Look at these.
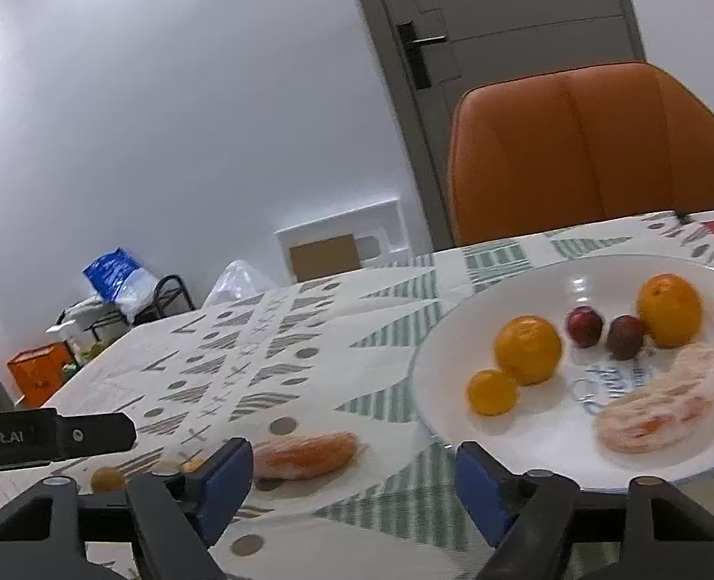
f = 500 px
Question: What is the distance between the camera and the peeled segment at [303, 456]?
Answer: 25.5 cm

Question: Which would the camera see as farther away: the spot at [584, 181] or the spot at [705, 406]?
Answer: the spot at [584, 181]

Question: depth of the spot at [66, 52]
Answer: 164.8 cm

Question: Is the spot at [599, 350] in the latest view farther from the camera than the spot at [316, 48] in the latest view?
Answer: no

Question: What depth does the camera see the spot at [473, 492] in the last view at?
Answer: 10.7 cm

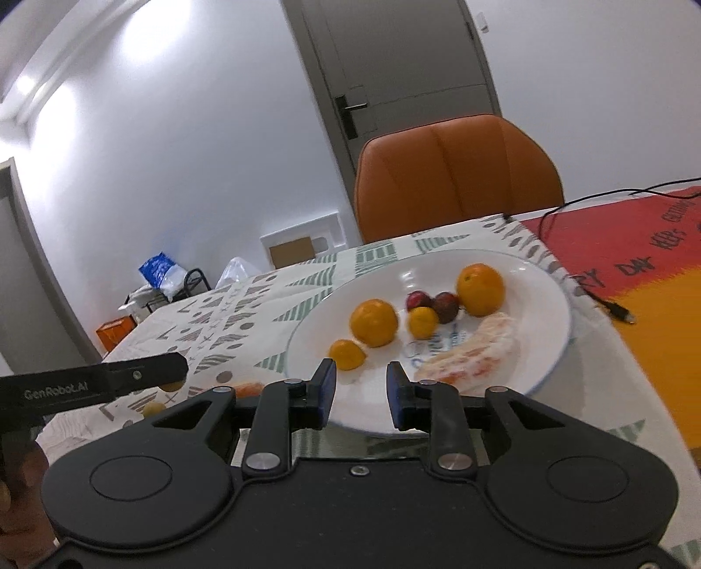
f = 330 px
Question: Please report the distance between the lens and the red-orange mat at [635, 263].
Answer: 25.2 cm

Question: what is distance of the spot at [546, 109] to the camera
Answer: 96.3 cm

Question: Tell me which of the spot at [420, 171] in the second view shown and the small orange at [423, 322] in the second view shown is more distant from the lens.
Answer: the spot at [420, 171] in the second view shown

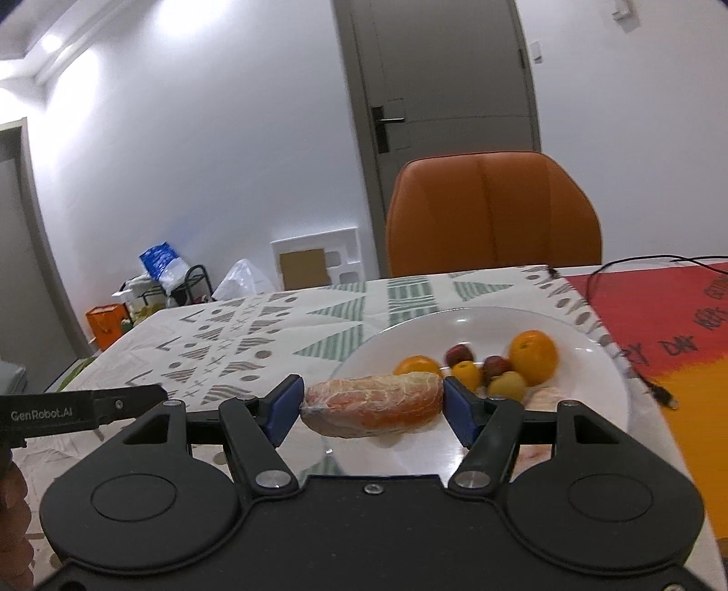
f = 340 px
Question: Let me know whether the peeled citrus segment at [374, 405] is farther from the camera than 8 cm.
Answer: yes

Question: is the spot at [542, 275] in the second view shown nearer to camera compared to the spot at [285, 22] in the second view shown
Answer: yes

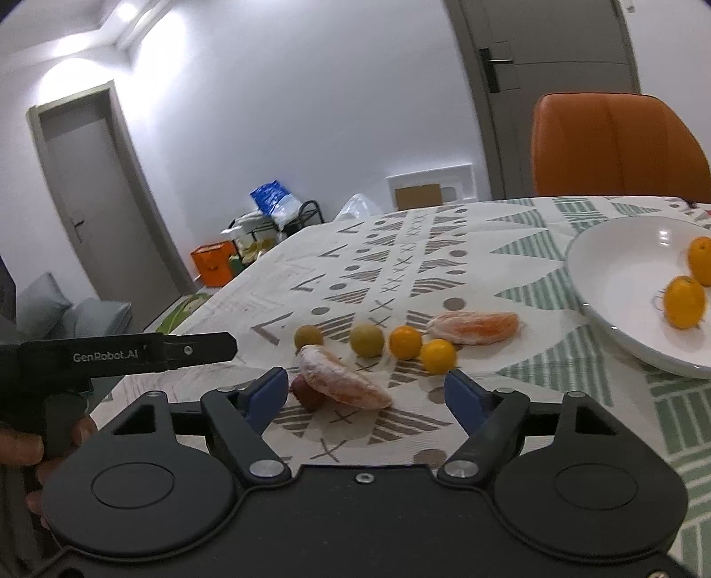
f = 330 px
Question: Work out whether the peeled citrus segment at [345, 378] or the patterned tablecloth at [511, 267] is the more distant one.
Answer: the patterned tablecloth

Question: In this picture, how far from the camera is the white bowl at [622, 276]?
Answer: 22.2 cm

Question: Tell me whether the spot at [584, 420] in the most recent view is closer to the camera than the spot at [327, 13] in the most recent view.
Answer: yes

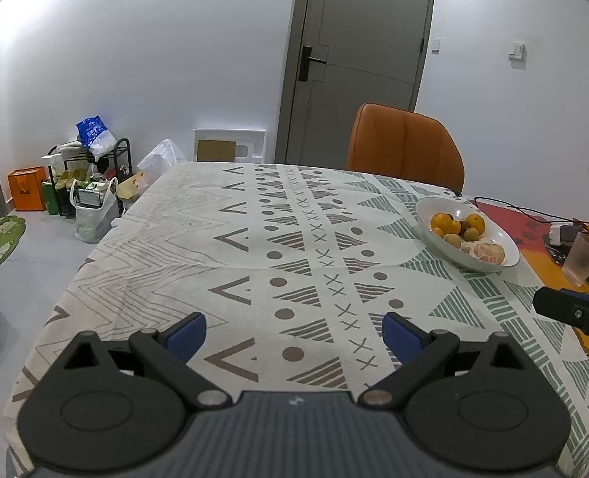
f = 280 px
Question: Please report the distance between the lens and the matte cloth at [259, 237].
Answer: 35.6 cm

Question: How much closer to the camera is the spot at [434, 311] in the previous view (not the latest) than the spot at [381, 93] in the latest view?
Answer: 132.7 cm

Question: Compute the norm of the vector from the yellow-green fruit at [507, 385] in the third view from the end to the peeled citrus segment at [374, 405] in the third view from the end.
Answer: 14.2 cm

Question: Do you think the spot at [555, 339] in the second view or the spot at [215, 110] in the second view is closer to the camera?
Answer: the spot at [555, 339] in the second view

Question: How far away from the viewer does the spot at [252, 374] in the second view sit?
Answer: 28.3 cm

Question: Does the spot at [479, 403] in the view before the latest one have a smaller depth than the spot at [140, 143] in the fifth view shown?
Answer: yes

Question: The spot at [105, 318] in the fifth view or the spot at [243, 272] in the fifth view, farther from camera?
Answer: the spot at [243, 272] in the fifth view

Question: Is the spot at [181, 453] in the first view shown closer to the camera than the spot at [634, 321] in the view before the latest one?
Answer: no

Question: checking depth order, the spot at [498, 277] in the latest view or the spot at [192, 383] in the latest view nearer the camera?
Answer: the spot at [192, 383] in the latest view

